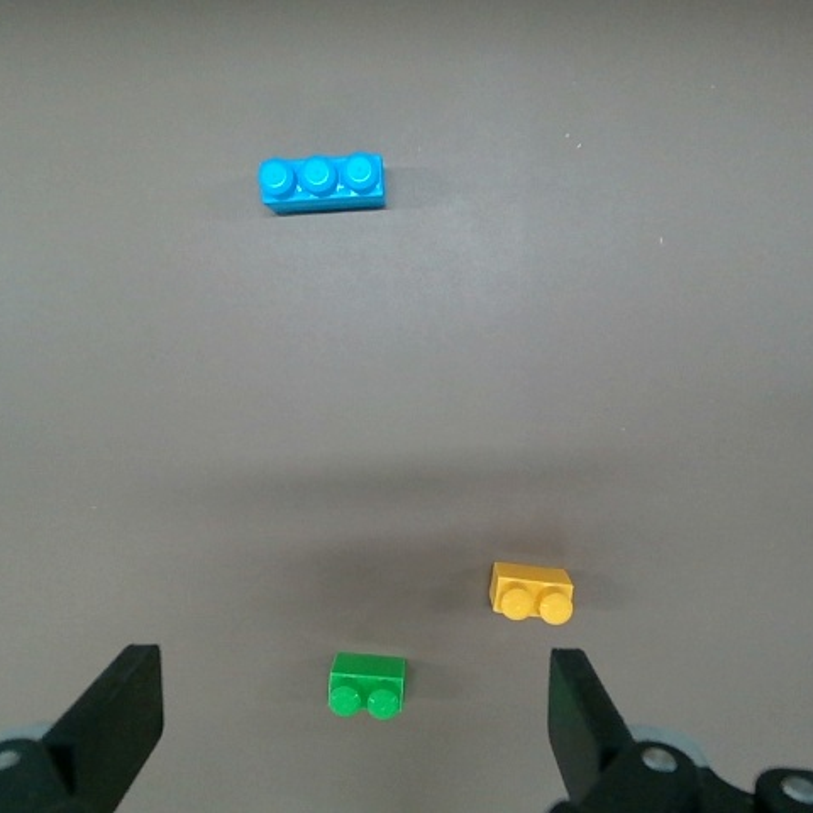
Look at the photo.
In this wrist-cam shot, is the blue three-stud brick at [320, 182] right of the fingers? (yes/no) -> No
Compute the distance along the gripper's forward axis from the finger tips to the blue three-stud brick at [320, 182]. -> Estimated 33.4 cm.
gripper has to go right for the yellow block? (yes/no) -> Yes
how much further does the gripper need to advance to be level with the green two-stud brick at [366, 681] -> 37.1 cm in the pointing direction.
Can you tell how far the yellow block is from the camera? -> Estimated at 52.5 cm.
In this wrist-cam shot, should you move up or down to point straight at the green two-stud brick at [366, 681]? -> Nudge it down.
